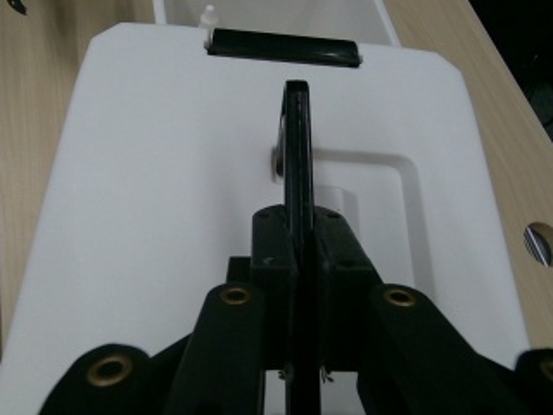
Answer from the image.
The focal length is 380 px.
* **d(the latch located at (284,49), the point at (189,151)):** 5.9 cm
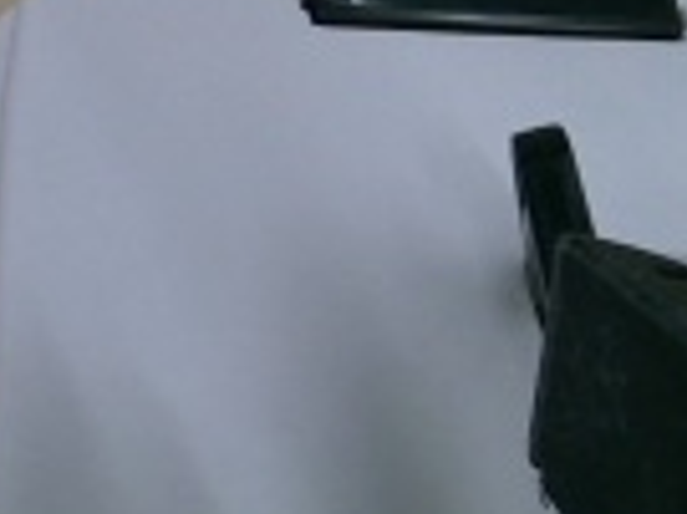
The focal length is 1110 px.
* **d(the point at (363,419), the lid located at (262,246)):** 3.0 cm
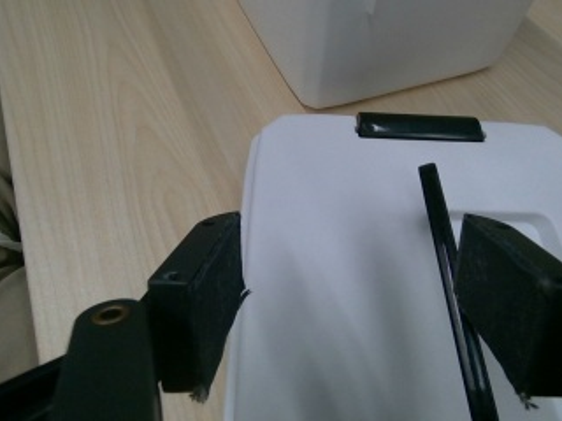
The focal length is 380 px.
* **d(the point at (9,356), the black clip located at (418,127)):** 27.4 cm
